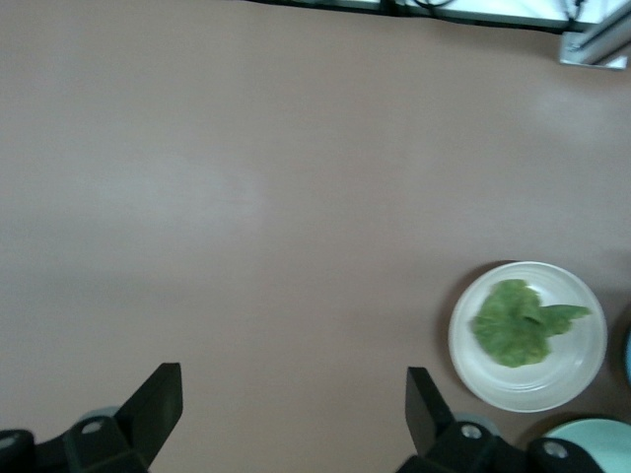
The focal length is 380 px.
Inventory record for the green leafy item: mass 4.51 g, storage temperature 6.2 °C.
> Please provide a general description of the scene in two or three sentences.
The photo shows a largely empty, smooth, brownish-beige surface, with a round white dish holding a green leafy item on the right. A pale green-blue object and the edge of a blue one are partly visible near the lower right. Two black gripper fingers extend into view from the bottom, and dark cables and a metallic part appear along the top edge.
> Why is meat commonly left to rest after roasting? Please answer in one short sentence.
Resting helps the meat retain its juices when it is sliced.
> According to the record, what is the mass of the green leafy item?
It is 4.51 g.
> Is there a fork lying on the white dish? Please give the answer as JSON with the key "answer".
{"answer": "no"}
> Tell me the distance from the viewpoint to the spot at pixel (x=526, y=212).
20.1 inches.
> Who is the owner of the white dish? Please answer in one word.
Unknown
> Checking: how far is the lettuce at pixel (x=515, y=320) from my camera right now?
19.7 inches.
